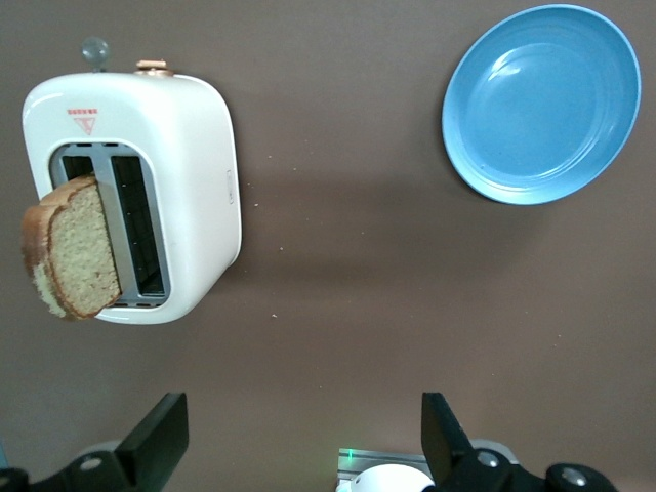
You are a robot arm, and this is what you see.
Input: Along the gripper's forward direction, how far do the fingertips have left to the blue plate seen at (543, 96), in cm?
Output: 28.2 centimetres
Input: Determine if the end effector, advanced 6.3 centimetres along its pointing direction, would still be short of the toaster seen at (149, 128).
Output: yes
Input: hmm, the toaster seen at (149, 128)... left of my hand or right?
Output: left
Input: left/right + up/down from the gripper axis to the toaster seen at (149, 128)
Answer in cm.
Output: 13.2 centimetres left / 14.4 centimetres up
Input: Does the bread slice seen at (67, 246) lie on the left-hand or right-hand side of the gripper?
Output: left
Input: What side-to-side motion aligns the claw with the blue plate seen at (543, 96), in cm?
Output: 24.0 centimetres right
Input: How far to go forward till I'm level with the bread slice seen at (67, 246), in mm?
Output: 141 millimetres
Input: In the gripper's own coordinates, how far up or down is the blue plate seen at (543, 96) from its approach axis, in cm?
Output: 20.4 centimetres up
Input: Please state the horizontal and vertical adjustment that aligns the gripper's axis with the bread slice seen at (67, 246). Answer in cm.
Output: 19.1 centimetres left / 5.3 centimetres up
